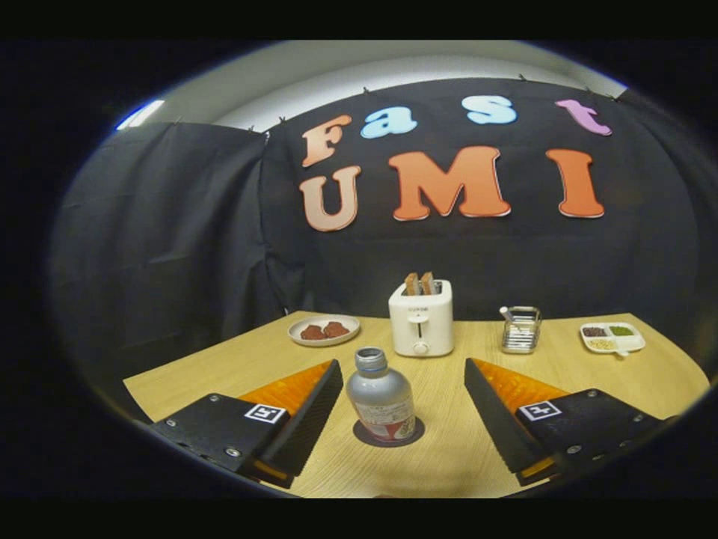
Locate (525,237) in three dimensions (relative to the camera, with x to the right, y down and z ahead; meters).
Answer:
(0.511, -0.121, 0.629)

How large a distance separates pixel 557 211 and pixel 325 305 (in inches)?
40.35

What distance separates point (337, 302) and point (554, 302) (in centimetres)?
86.7

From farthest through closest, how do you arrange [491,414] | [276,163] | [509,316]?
[276,163], [509,316], [491,414]

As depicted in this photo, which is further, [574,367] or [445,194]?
[445,194]

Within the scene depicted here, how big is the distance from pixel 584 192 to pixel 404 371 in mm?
808

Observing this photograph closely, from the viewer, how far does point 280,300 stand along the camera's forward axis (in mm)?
1104

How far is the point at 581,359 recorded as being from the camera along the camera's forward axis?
0.974ft

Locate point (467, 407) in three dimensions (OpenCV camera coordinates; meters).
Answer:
(0.164, 0.254, 0.304)

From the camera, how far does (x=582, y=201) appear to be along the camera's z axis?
496mm

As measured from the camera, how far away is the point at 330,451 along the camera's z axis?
0.25 metres

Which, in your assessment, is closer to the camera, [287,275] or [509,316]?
[509,316]

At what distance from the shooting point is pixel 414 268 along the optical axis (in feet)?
2.81

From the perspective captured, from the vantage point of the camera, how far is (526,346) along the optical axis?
400mm

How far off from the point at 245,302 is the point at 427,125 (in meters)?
1.06

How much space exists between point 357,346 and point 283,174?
946mm

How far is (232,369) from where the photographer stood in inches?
20.30

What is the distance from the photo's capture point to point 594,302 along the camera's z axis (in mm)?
525

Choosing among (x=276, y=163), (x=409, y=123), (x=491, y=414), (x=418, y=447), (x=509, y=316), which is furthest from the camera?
(x=276, y=163)

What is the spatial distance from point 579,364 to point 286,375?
623 mm

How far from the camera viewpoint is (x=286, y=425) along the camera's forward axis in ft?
0.24

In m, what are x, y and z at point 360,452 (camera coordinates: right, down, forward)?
(-0.011, 0.282, 0.242)
